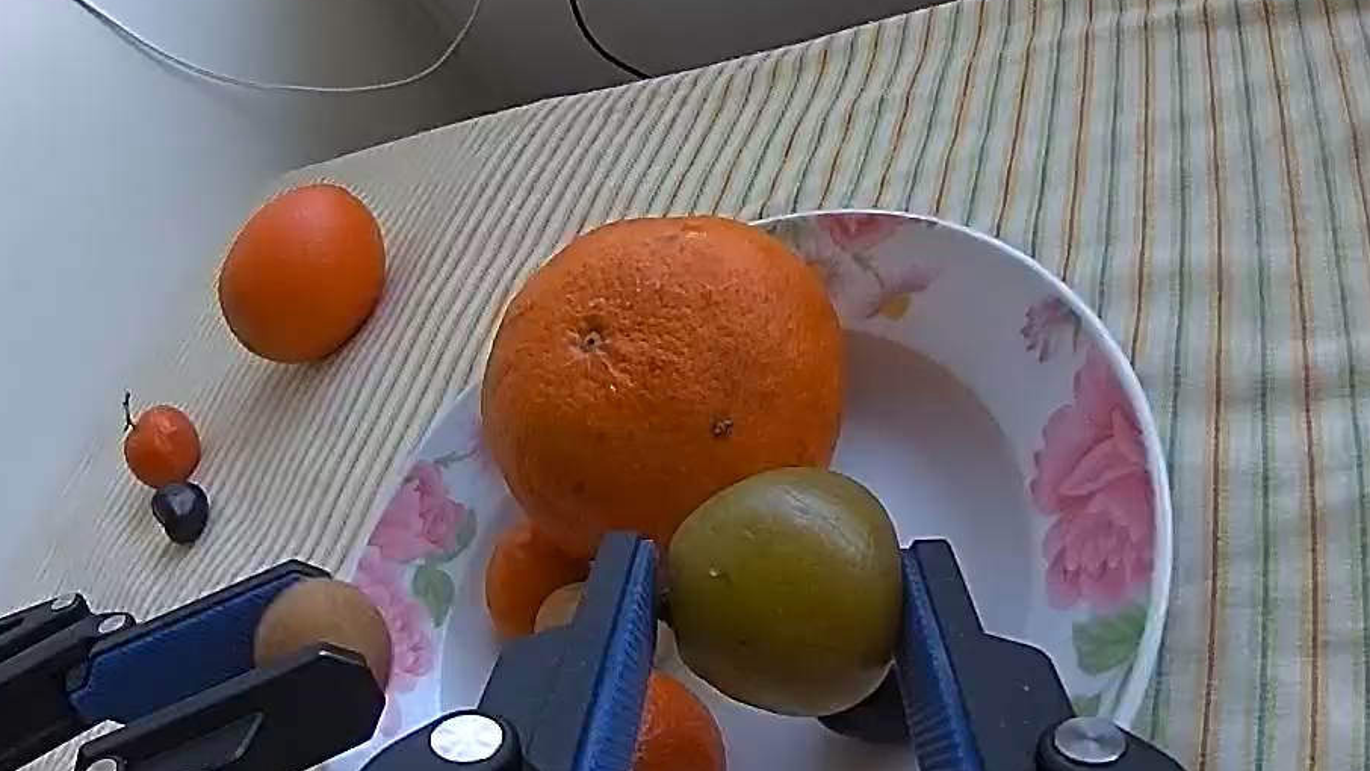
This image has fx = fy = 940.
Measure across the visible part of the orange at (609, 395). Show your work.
Real size: about 7.2 cm
Endpoints: (490, 455), (824, 288)
Apparent size = sqrt((824 - 490)^2 + (455 - 288)^2) = 373 px
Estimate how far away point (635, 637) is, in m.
0.10
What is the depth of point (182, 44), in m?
0.50
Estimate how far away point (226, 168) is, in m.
0.53
